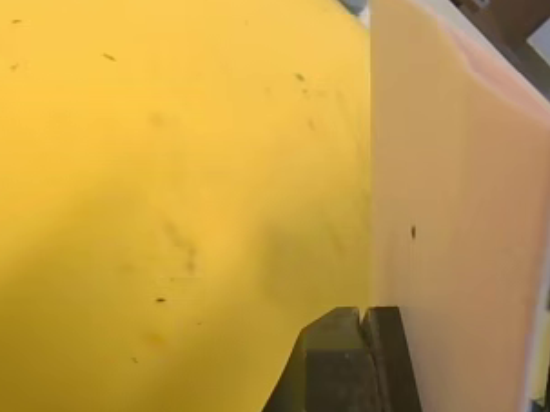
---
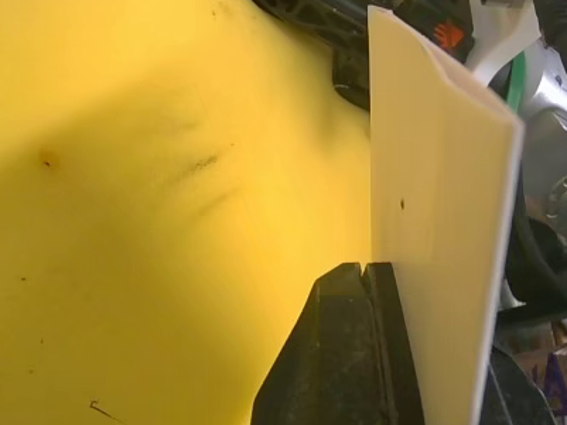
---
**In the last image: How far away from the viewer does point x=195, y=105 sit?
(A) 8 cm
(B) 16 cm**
B

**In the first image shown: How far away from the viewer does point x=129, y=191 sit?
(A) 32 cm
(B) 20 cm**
B

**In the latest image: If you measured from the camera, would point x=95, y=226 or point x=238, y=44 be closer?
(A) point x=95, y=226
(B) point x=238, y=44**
A

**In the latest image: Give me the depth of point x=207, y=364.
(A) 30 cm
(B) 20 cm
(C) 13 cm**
C

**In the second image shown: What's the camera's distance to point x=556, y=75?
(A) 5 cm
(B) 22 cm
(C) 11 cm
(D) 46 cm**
B

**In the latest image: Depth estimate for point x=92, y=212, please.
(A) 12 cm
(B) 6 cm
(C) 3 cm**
A

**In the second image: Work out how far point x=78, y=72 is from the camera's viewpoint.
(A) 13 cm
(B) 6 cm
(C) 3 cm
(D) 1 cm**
A

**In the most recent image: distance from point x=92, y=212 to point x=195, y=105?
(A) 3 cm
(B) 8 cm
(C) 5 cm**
C

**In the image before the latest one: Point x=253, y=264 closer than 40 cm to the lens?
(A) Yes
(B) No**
A

